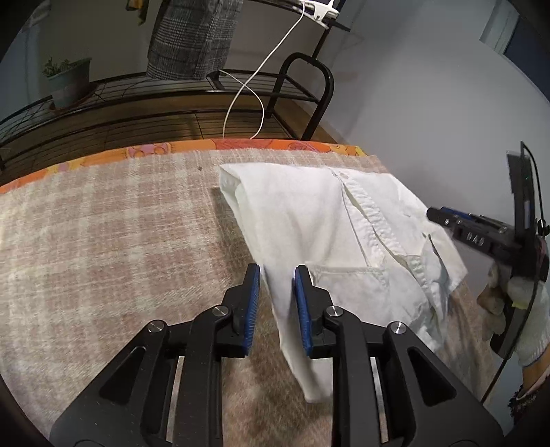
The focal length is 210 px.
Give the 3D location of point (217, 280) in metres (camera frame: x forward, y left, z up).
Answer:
(0.146, 0.041, -0.045)

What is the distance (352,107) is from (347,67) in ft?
0.713

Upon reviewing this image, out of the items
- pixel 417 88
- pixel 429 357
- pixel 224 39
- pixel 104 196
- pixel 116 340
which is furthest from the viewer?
pixel 417 88

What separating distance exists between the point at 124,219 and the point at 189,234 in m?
0.060

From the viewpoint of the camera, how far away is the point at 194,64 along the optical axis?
0.285 metres

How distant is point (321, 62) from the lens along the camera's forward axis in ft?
3.027

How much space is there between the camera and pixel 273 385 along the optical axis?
0.362 ft

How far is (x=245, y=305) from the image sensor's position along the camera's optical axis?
3.26 inches

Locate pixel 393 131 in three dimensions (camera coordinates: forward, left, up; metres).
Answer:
(0.764, -0.514, 0.375)

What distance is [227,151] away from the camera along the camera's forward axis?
9.07 inches

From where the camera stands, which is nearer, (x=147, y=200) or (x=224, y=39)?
(x=147, y=200)

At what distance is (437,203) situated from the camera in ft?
2.233

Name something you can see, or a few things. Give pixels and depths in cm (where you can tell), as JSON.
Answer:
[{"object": "checked blanket", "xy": [103, 241], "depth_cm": 12.6}, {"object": "white shirt", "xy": [309, 220]}]

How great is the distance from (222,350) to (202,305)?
75 millimetres

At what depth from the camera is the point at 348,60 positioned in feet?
2.609

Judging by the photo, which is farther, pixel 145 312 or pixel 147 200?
pixel 147 200

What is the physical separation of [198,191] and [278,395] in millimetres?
180

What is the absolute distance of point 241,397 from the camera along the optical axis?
9.9cm
